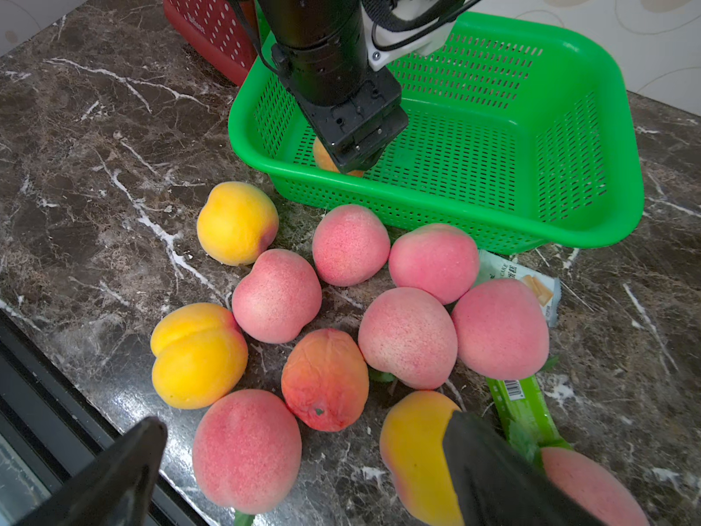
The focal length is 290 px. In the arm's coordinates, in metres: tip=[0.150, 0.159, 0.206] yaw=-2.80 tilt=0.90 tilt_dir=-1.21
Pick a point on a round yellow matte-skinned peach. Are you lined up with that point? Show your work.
Round yellow matte-skinned peach: at (237, 218)
Where the gripper would land if lowered vertically: (312, 417)
Error right in the image ≈ -0.072 m
Error up in the image ≈ 0.157 m
Image right, in the arm's axes = (cos(yaw), sin(yaw)) = (cos(-2.80), sin(-2.80)) = (-0.942, -0.335)
Image up, in the arm's axes = (-sin(yaw), cos(yaw)) = (0.335, -0.942)
Move = error right × image right + error up × image up = -0.072 × (-0.942, -0.335) + 0.157 × (0.335, -0.942) = (0.120, -0.124) m
Target = tip + move = (0.150, 0.159) + (0.120, -0.124) = (0.270, 0.035) m
Length of the move = √(0.120² + (-0.124)²) = 0.173 m
Lined up (within 0.02 m)? 0.173 ≥ 0.02, so no
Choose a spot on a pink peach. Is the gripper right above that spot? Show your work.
Pink peach: at (406, 331)
Where the gripper would land if lowered vertically: (312, 417)
Error right in the image ≈ 0.072 m
Error up in the image ≈ 0.056 m
Image right, in the arm's axes = (cos(yaw), sin(yaw)) = (cos(-2.80), sin(-2.80)) = (-0.942, -0.335)
Image up, in the arm's axes = (-sin(yaw), cos(yaw)) = (0.335, -0.942)
Move = error right × image right + error up × image up = 0.072 × (-0.942, -0.335) + 0.056 × (0.335, -0.942) = (-0.049, -0.077) m
Target = tip + move = (0.150, 0.159) + (-0.049, -0.077) = (0.101, 0.082) m
Length of the move = √((-0.049)² + (-0.077)²) = 0.091 m
Lined up (within 0.02 m)? 0.091 ≥ 0.02, so no
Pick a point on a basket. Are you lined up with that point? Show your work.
Basket: at (511, 159)
Where the gripper would land if lowered vertically: (312, 417)
Error right in the image ≈ 0.259 m
Error up in the image ≈ 0.283 m
Image right, in the arm's axes = (cos(yaw), sin(yaw)) = (cos(-2.80), sin(-2.80)) = (-0.942, -0.335)
Image up, in the arm's axes = (-sin(yaw), cos(yaw)) = (0.335, -0.942)
Move = error right × image right + error up × image up = 0.259 × (-0.942, -0.335) + 0.283 × (0.335, -0.942) = (-0.149, -0.353) m
Target = tip + move = (0.150, 0.159) + (-0.149, -0.353) = (0.001, -0.194) m
Length of the move = √((-0.149)² + (-0.353)²) = 0.383 m
Lined up (within 0.02 m)? 0.383 ≥ 0.02, so no
